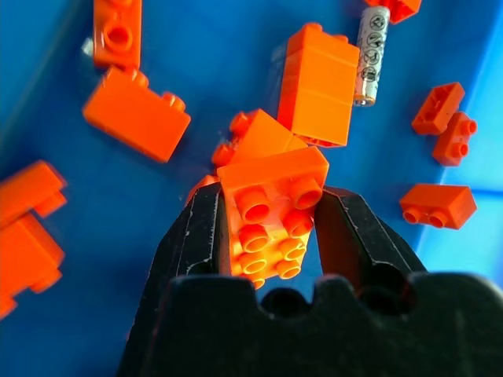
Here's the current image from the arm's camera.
Operator: To slide the slim silvery metal battery @ x=374, y=23 to the nearest side edge of the photo, which way should it move, left or right?
A. right B. left
Robot: A.
Operator: Cropping slivers off the image's upper edge, which object is lost sooner, the orange brick @ x=438, y=206 or the slim silvery metal battery @ x=374, y=23?
A. the orange brick B. the slim silvery metal battery
Robot: B.
Operator: Does a leftward nudge carry the slim silvery metal battery @ x=374, y=23 away from the centre or toward the centre of the image?
A. away from the centre B. toward the centre
Robot: B.
